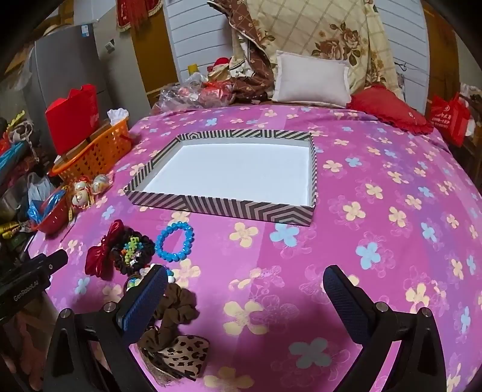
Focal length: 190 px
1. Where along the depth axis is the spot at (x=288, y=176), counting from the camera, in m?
Roughly 0.309m.
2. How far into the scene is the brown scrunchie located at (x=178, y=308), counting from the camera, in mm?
It's 167mm away.
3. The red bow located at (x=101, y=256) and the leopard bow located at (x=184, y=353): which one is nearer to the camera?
The leopard bow sits closer.
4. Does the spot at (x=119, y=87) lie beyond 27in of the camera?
yes
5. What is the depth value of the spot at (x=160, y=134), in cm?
58.4cm.
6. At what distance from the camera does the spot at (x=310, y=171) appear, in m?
Depth: 0.303m.
